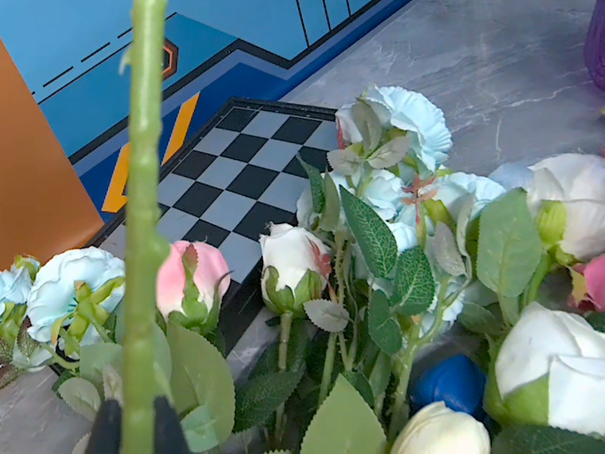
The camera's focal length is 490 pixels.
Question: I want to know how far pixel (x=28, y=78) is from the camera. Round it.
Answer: 16 in.

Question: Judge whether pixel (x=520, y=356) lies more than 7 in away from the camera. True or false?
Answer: True.

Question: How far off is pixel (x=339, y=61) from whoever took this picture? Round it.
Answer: 25 in.

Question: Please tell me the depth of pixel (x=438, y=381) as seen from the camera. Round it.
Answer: 12 in.

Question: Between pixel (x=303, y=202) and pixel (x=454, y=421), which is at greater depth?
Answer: Pixel (x=303, y=202).

